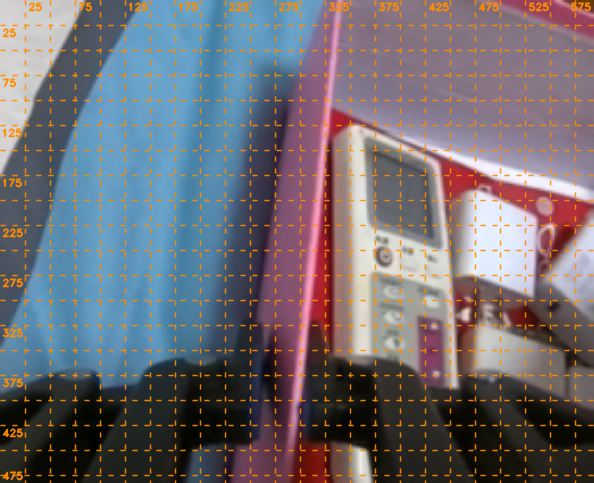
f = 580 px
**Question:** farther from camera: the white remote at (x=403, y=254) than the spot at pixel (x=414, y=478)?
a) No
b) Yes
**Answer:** b

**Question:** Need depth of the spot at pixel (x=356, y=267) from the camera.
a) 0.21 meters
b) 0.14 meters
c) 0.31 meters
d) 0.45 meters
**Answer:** a

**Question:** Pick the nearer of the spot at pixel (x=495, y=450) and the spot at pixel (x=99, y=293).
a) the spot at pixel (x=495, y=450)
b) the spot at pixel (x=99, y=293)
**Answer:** a

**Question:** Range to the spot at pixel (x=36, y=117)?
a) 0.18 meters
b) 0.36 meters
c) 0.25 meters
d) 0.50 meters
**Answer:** c

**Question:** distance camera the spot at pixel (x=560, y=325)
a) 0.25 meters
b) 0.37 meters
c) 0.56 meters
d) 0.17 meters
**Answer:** a

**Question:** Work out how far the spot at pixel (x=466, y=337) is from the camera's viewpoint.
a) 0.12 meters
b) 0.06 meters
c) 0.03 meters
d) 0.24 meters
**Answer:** d

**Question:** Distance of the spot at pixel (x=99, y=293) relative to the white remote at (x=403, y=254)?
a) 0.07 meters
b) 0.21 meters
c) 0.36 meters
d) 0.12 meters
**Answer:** d

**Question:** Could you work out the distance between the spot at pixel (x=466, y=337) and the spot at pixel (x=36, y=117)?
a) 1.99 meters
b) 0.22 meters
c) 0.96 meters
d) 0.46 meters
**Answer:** b

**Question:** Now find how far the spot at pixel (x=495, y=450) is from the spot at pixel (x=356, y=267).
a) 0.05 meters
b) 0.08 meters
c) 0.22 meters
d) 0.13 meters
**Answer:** d

